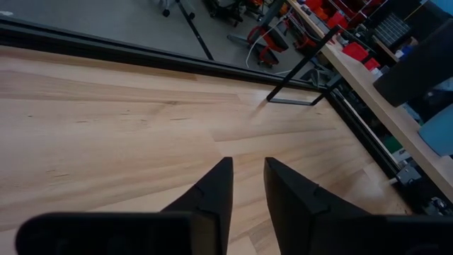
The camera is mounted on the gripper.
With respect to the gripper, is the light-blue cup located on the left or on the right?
right

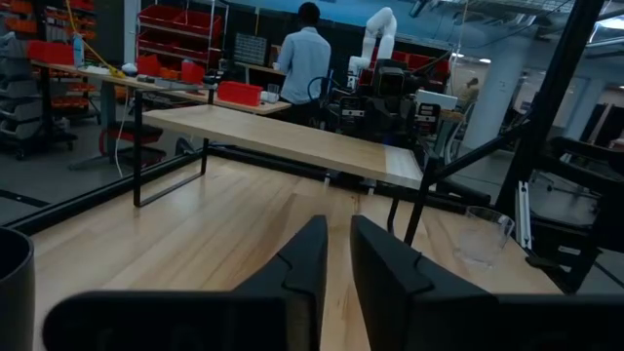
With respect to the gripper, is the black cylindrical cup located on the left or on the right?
left

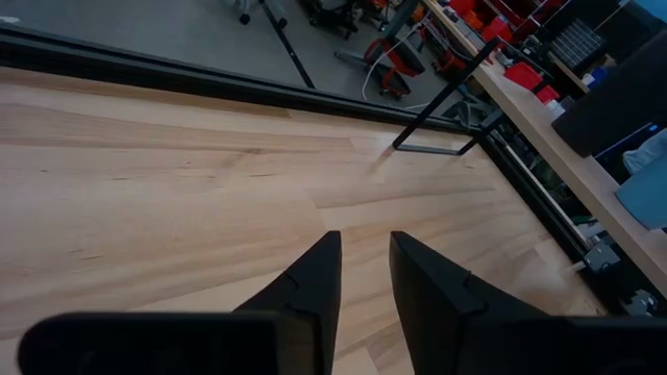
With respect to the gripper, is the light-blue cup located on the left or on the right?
right

